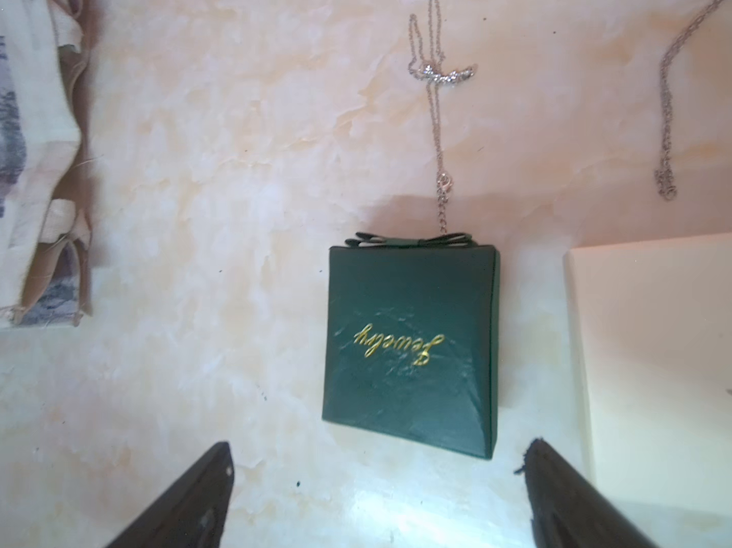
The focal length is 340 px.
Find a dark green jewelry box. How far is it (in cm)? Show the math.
Position in the image: (412, 292)
Edges: (327, 339), (496, 347)
Apparent size = √((496 - 327)² + (347 - 339)²) = 169 px
Actual size ≈ 8.1 cm
Depth = focal length × actual size / apparent size = 340 × 8.1 / 169 = 16.3 cm
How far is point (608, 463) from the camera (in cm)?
13.0
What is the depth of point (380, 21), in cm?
21.6
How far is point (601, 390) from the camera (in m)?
0.131
